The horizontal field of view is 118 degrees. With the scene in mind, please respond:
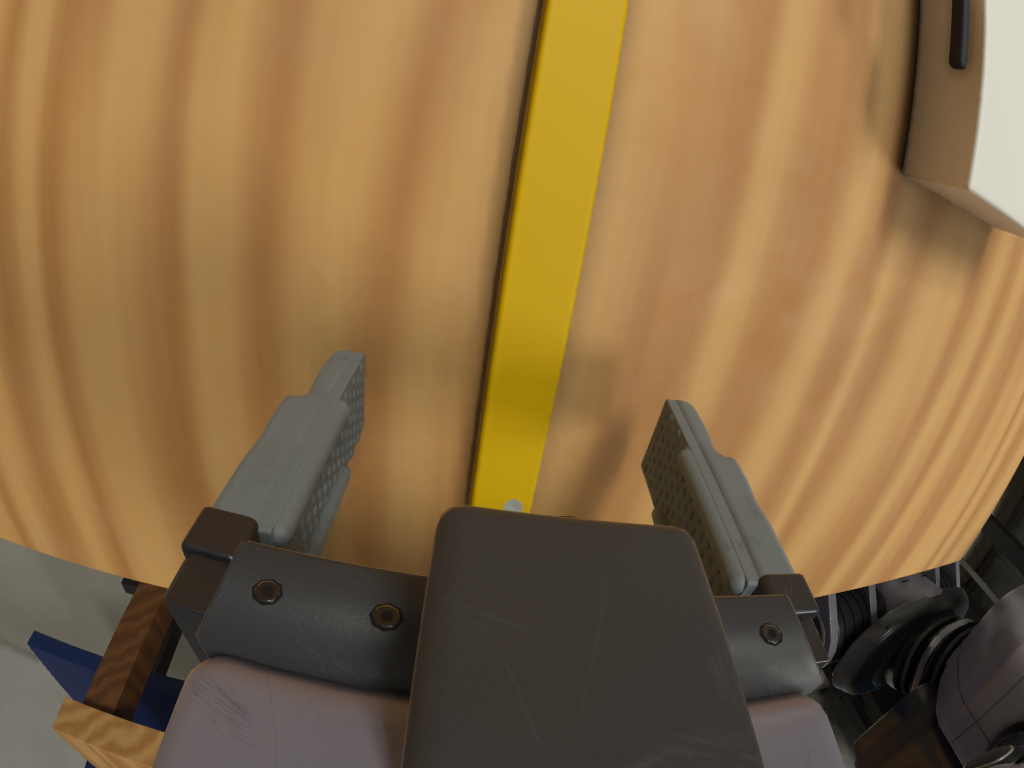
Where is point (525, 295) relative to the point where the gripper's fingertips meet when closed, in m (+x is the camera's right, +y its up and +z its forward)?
(0.004, 0.036, -0.007)

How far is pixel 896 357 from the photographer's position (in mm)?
191

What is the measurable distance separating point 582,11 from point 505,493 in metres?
0.165

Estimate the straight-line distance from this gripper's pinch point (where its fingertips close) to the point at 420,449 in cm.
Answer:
4.6

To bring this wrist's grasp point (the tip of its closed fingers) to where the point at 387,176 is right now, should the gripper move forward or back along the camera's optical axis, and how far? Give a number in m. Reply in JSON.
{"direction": "back", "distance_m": 0.019}

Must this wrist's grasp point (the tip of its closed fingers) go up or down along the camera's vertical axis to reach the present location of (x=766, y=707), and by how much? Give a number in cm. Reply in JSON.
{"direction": "down", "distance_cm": 3.8}

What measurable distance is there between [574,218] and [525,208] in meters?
0.015

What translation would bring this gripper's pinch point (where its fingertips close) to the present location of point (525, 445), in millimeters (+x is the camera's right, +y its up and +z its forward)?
(5, -13, 18)

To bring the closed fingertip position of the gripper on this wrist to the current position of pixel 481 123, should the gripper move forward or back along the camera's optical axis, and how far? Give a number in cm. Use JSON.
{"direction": "back", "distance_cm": 2.3}

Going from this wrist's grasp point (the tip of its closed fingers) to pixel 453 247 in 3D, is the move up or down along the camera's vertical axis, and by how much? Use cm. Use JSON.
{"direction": "up", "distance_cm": 5.2}

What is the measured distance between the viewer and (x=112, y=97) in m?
0.110

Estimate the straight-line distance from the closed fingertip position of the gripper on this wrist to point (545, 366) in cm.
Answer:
1.9

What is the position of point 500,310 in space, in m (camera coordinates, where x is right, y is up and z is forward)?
(-0.004, 0.023, 0.153)

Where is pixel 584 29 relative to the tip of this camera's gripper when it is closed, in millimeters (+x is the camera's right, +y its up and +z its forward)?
(20, 110, -42)

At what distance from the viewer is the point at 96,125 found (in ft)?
0.371

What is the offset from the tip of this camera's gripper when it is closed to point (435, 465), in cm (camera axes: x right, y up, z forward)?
(-2.9, -2.2, 3.0)

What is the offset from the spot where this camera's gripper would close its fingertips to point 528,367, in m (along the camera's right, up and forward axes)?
(0.005, 0.015, 0.004)

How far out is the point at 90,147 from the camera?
116 mm

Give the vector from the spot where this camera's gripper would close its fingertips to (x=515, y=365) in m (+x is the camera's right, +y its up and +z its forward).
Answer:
(0.001, 0.015, 0.003)
